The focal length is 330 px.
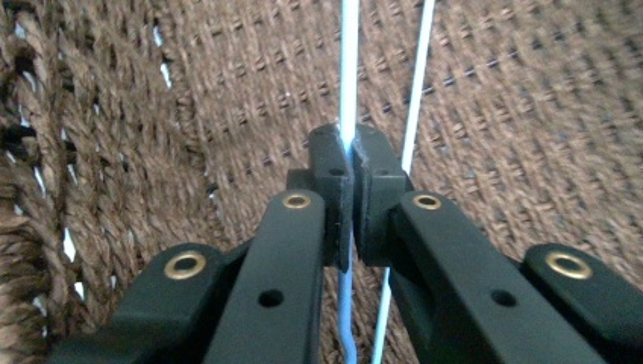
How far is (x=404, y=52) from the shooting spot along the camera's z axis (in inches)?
6.73

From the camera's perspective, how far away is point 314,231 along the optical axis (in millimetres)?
71

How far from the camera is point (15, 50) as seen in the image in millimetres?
73

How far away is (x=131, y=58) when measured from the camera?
0.13 meters

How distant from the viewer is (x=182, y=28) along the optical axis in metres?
0.18

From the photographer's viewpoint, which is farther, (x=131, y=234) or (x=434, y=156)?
(x=434, y=156)

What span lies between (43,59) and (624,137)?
23.1 cm

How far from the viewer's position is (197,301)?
5.5 centimetres

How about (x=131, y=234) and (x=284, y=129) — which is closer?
(x=131, y=234)

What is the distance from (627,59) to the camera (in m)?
0.17

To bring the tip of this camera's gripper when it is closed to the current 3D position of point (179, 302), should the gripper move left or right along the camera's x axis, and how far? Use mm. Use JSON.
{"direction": "left", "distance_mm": 28}

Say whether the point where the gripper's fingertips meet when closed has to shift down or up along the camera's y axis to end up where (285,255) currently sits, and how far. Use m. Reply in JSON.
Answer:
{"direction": "down", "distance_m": 0.019}

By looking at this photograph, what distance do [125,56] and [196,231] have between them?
74 millimetres

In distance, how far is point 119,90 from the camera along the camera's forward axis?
11.3cm

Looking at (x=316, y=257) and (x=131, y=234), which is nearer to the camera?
(x=316, y=257)

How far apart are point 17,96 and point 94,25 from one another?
0.06 meters

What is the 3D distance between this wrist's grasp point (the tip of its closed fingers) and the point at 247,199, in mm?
71

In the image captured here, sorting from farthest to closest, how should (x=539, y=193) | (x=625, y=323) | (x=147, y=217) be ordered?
(x=539, y=193) → (x=147, y=217) → (x=625, y=323)

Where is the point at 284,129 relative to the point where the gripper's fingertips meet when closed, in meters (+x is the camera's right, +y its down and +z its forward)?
(-0.024, -0.022, 0.061)

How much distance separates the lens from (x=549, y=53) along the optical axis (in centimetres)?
16.7

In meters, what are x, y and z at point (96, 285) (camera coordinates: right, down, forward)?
(-0.049, 0.023, 0.071)

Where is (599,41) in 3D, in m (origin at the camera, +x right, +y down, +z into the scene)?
(0.142, -0.072, 0.166)

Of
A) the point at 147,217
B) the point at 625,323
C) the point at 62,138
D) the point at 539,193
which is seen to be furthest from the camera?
the point at 539,193

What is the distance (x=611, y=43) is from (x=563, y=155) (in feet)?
0.21

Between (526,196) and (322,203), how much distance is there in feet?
0.42

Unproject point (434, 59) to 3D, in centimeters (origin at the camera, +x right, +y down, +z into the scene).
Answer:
(5.8, -6.3, 17.0)
